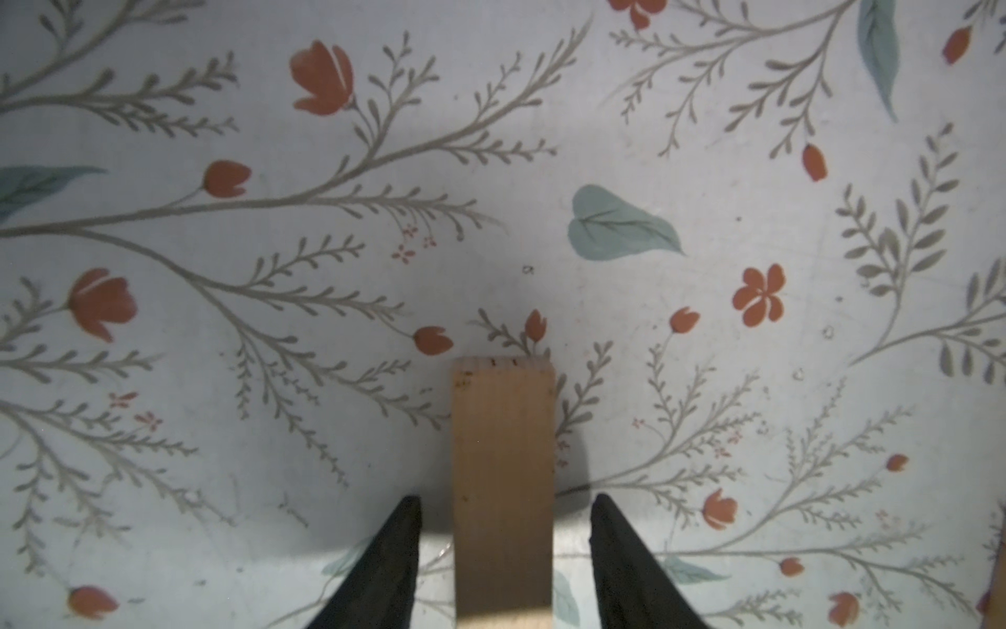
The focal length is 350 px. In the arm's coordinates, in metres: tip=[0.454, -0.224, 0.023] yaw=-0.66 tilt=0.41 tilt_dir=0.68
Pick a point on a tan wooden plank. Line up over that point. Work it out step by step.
Tan wooden plank: at (494, 520)
Where the gripper would land: (503, 512)
Error right in the picture ≈ -0.003 m
Error up in the picture ≈ 0.005 m (measured parallel to the ground, though from here the point appears below the landing spot)
Picture right, in the arm's axes = (cos(yaw), sin(yaw)) = (cos(-0.66), sin(-0.66)) = (0.790, -0.613)
Picture up, in the arm's axes = (-sin(yaw), cos(yaw)) = (0.613, 0.790)
Move = error right × picture right + error up × picture up = -0.003 × (0.790, -0.613) + 0.005 × (0.613, 0.790) = (0.001, 0.006) m
New position = tip + move = (0.454, -0.224) + (0.001, 0.006) = (0.455, -0.218) m
Distance to move = √(0.001² + 0.006²) = 0.006 m
Lined up before the move (within 0.02 m)? 0.006 < 0.02, so yes
